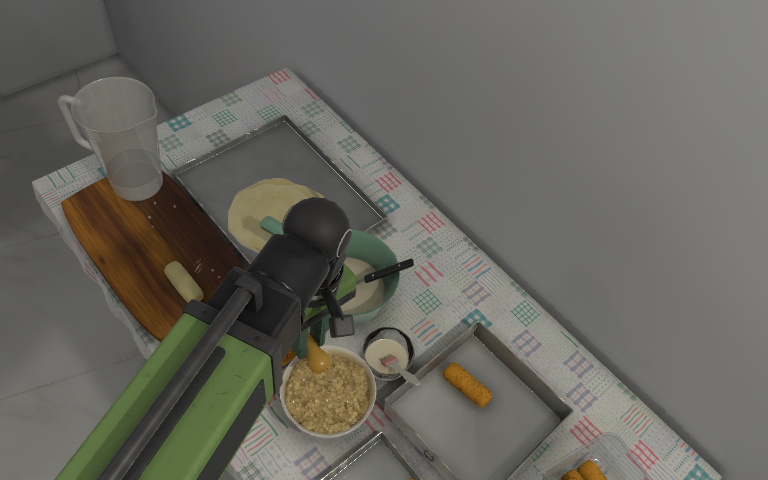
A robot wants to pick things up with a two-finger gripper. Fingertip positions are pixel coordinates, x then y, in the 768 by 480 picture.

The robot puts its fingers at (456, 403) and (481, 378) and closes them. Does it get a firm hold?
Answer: Yes

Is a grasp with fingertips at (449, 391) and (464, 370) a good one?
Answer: Yes

